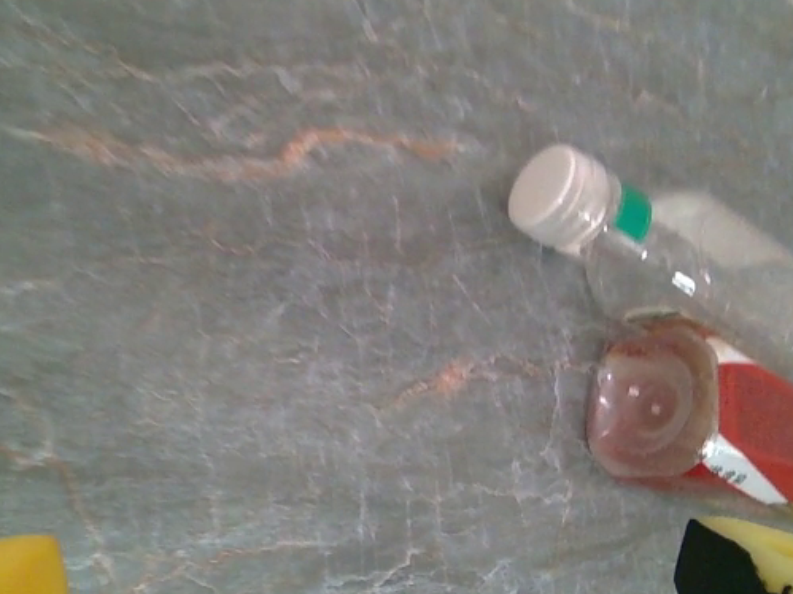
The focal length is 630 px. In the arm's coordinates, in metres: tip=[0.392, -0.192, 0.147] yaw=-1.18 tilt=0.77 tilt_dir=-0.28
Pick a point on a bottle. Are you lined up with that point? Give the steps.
Bottle: pixel (671, 251)
Where the gripper would land if lowered vertically: (166, 471)
Offset right in the image ≈ 0.198 m
Offset up in the image ≈ 0.085 m
Image right, in the arm's axes = (cos(yaw), sin(yaw)) = (cos(-1.18), sin(-1.18)) = (0.381, -0.925)
Image up, in the arm's axes = (-sin(yaw), cos(yaw)) = (0.925, 0.381)
Move = offset right * image right + offset up * image up = 0.198 * (0.381, -0.925) + 0.085 * (0.925, 0.381) = (0.154, -0.151) m
Goal = tip + move = (0.392, -0.192) + (0.154, -0.151) = (0.546, -0.343) m
Distance to move = sqrt(0.154^2 + (-0.151)^2) = 0.216 m
Lined up (within 0.02 m)? 0.216 >= 0.02, so no
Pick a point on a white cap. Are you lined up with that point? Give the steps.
White cap: pixel (564, 191)
Where the gripper would land if lowered vertically: (166, 471)
Offset right in the image ≈ 0.142 m
Offset up in the image ≈ 0.105 m
Image right, in the arm's axes = (cos(yaw), sin(yaw)) = (cos(-1.18), sin(-1.18)) = (0.381, -0.925)
Image up, in the arm's axes = (-sin(yaw), cos(yaw)) = (0.925, 0.381)
Move = offset right * image right + offset up * image up = 0.142 * (0.381, -0.925) + 0.105 * (0.925, 0.381) = (0.151, -0.091) m
Goal = tip + move = (0.392, -0.192) + (0.151, -0.091) = (0.543, -0.283) m
Distance to move = sqrt(0.151^2 + (-0.091)^2) = 0.176 m
Lined up (within 0.02 m)? 0.176 >= 0.02, so no
